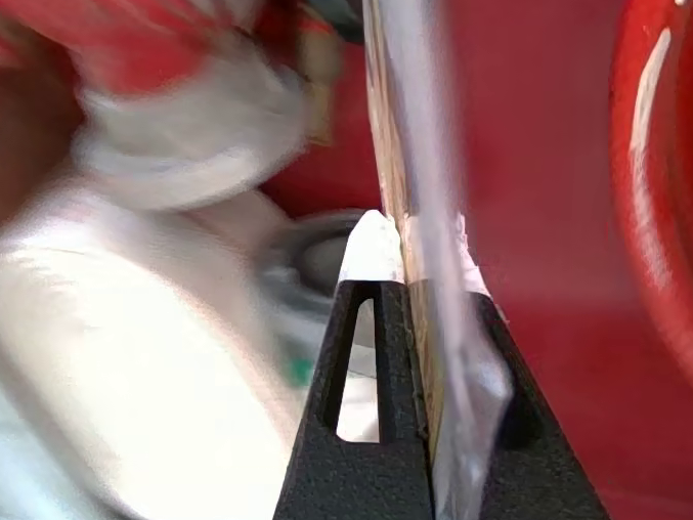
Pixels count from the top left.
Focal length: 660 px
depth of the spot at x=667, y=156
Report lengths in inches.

That's 9 in.

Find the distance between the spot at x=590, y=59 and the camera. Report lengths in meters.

0.30 m or so.

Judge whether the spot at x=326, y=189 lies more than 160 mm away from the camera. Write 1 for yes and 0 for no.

1

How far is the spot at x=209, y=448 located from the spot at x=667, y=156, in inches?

About 12 in, straight-line.

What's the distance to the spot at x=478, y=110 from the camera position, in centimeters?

Maybe 34 cm.

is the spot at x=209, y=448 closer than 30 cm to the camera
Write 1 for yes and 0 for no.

0

